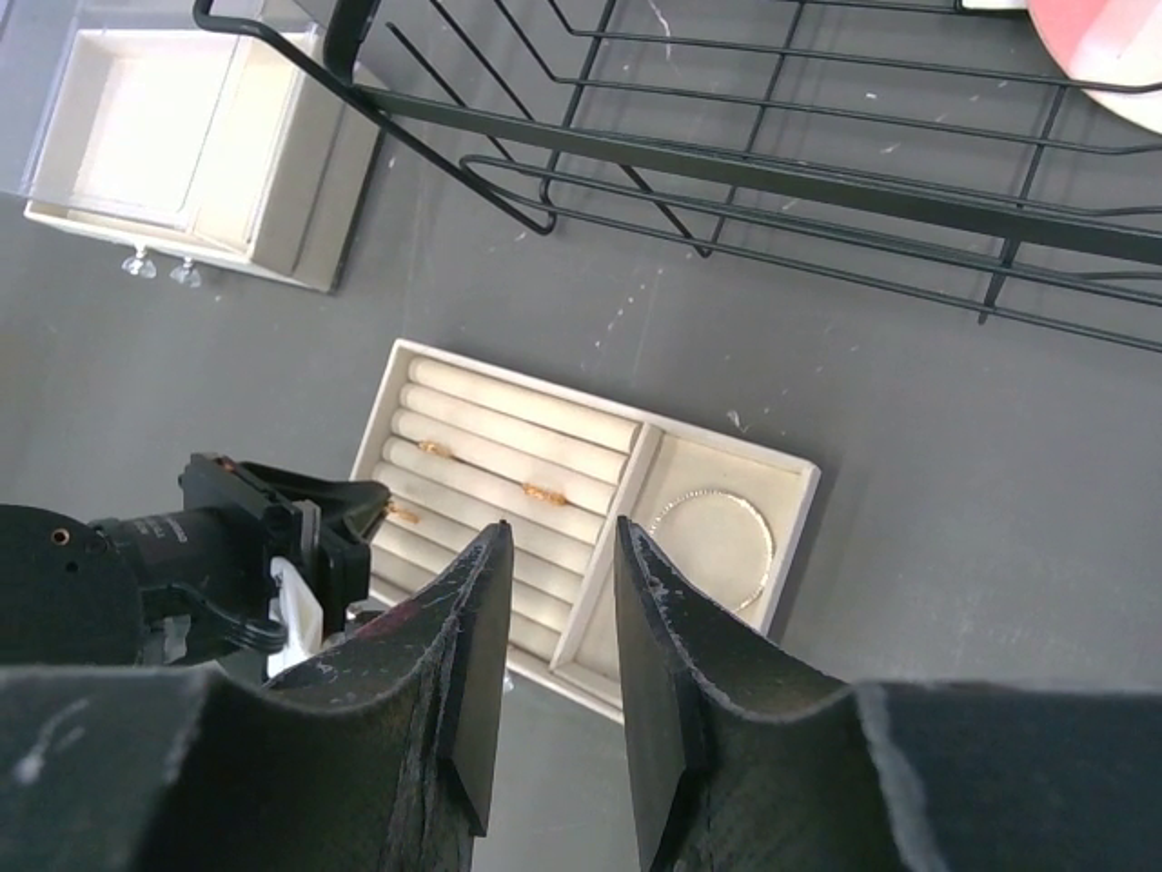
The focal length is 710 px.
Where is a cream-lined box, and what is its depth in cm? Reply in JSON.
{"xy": [474, 444], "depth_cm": 37.4}
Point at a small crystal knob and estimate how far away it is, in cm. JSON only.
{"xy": [135, 264], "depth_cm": 44.3}
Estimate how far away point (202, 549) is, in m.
0.245
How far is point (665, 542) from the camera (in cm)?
33.6
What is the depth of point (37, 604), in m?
0.154
